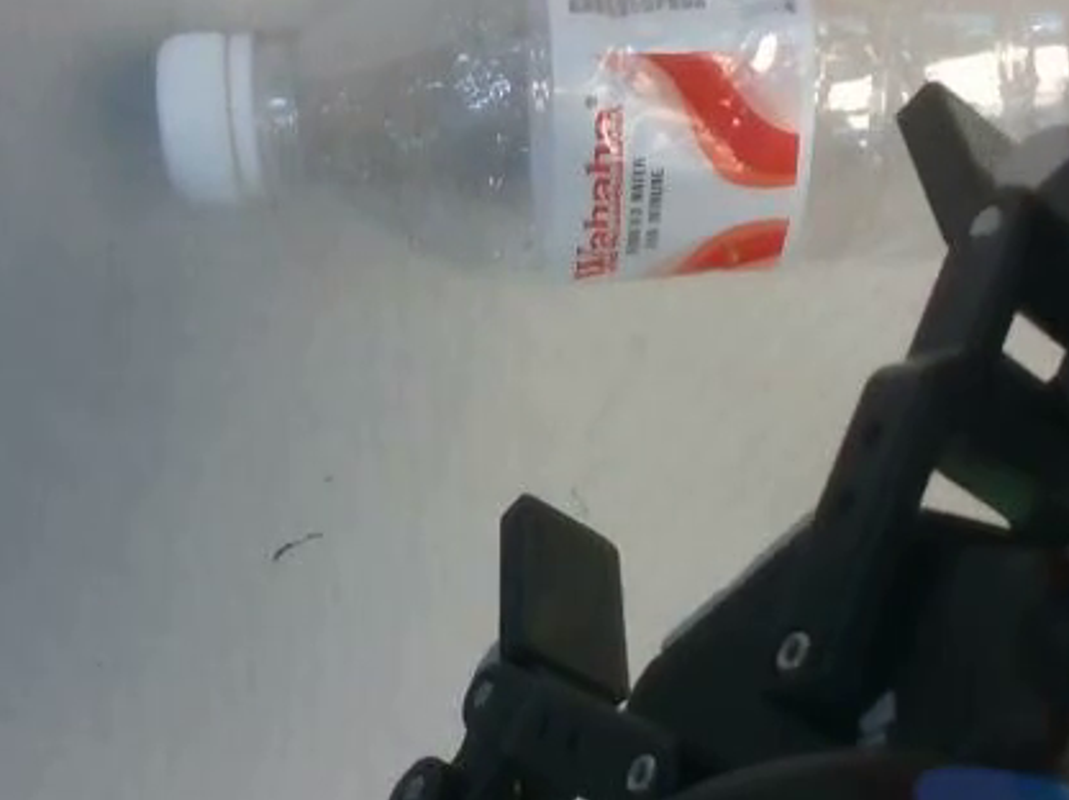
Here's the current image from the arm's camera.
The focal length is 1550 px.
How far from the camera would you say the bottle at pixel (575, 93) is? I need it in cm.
It's 28.1 cm away.
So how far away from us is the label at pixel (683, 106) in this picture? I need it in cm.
Approximately 28.3 cm.
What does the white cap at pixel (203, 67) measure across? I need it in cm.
Approximately 1.8 cm.
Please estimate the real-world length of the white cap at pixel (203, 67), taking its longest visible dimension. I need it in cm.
It comes to about 3.1 cm.
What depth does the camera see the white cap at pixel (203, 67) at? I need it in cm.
The camera is 29.4 cm from the white cap at pixel (203, 67).
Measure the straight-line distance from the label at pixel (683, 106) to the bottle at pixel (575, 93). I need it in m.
Around 0.020 m, point to point.
